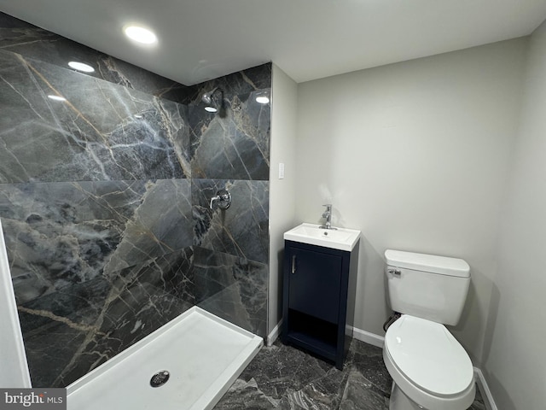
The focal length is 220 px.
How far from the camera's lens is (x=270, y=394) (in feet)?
4.73

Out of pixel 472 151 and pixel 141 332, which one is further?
pixel 141 332

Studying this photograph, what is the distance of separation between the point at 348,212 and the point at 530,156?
3.48 ft

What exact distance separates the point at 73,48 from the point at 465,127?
2543 millimetres

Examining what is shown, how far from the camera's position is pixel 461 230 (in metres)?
1.49

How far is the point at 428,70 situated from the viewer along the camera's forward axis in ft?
4.92

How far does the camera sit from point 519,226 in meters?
1.20

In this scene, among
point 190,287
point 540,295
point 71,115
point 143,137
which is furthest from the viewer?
point 190,287

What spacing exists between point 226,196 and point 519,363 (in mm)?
2050

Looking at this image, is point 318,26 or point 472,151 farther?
point 472,151

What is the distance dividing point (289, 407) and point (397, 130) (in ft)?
6.60

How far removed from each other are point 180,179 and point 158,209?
13.6 inches

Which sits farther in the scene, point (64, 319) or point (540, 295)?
point (64, 319)

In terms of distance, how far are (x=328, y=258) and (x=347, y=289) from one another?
0.25 metres

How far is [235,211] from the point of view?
188cm

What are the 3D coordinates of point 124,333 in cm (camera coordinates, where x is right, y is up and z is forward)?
(-116, -100, 170)

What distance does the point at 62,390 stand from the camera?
134 cm

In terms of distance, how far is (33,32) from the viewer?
3.95 ft

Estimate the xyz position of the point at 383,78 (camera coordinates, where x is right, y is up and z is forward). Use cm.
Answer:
(83, 95, 164)

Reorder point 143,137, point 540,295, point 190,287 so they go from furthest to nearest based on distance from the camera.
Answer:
point 190,287 > point 143,137 > point 540,295

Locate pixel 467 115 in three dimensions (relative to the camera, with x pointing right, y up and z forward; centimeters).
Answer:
(127, 58, 142)

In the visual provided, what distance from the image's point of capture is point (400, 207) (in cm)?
166

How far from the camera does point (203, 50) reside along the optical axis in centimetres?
146
